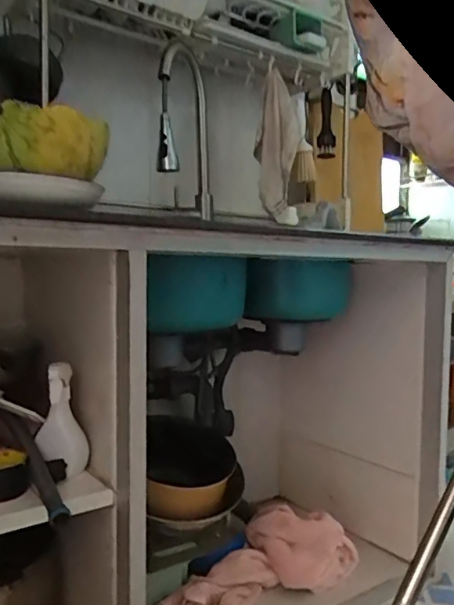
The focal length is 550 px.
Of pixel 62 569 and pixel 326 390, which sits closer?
pixel 62 569

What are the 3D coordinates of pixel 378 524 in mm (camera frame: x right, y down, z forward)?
(383, 563, 1377)

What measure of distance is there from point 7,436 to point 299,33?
1162 millimetres

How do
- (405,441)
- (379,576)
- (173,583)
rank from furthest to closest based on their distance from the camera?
(405,441) → (379,576) → (173,583)

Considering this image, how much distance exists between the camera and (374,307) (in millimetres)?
1637

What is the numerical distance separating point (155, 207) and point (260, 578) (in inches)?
34.98

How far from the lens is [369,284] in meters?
1.63

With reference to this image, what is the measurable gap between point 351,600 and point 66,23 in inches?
52.58

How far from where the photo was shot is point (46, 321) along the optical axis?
3.688ft

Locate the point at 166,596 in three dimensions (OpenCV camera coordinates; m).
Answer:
(-0.120, 0.583, 1.077)

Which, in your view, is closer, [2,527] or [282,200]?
[2,527]

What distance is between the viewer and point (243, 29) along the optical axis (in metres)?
1.36

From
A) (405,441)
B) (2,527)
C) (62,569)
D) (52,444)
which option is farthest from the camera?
(405,441)

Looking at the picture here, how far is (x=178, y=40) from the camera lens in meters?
1.31

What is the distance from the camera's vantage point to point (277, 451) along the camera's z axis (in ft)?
5.27

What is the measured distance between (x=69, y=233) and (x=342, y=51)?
3.646 feet

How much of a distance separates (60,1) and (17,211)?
24.51 inches

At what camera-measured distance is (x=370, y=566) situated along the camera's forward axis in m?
1.24

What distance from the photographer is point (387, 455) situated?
63.05 inches

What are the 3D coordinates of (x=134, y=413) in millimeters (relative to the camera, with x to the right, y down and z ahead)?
(-137, 165, 812)

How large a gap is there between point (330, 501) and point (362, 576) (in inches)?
10.57

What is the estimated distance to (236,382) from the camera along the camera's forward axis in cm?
155.9
